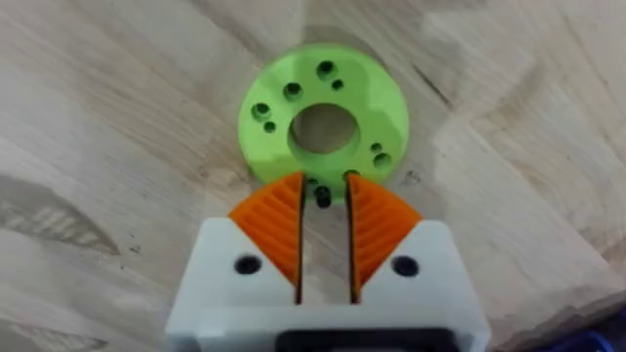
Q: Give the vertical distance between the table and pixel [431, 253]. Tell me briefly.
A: Its height is 116 mm.
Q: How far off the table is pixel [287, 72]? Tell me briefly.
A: It's 17 mm up.
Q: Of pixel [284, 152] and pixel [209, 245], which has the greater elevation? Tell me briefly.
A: Pixel [209, 245] is higher.
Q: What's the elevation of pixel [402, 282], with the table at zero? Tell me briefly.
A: It's 128 mm up.
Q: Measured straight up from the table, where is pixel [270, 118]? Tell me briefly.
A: It's 17 mm up.
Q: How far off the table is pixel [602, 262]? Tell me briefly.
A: It's 0 mm up.
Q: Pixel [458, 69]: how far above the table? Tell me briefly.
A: It's 0 mm up.
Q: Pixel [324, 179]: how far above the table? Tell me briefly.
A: Its height is 21 mm.
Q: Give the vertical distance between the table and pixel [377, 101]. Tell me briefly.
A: Its height is 16 mm.
